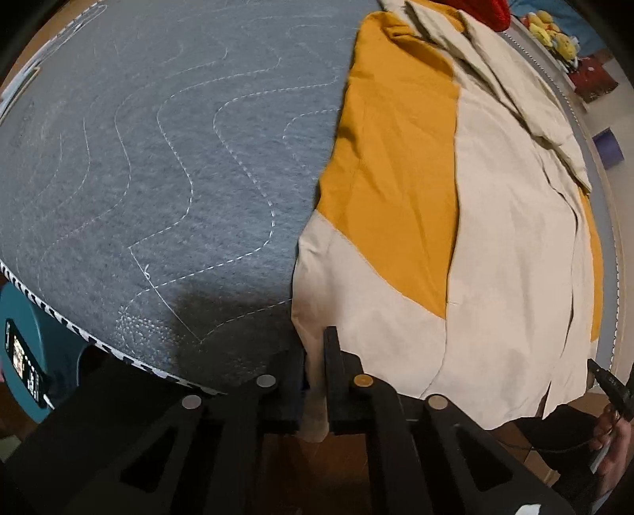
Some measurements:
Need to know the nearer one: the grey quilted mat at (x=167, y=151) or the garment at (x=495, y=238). the grey quilted mat
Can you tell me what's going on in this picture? A black two-fingered gripper is at the edge of a cream and mustard-yellow cloth lying on a grey stitched mat, with a phone off to the left and a person's hand holding a tool at the right.
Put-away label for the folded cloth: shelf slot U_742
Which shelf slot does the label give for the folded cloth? Slot U_742
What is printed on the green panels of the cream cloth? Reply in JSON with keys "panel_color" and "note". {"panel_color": "mustard yellow", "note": "The panels on the cream cloth are mustard yellow, not green, and no print is visible on them."}
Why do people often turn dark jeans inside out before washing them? It helps keep the outer colour from fading and wearing.
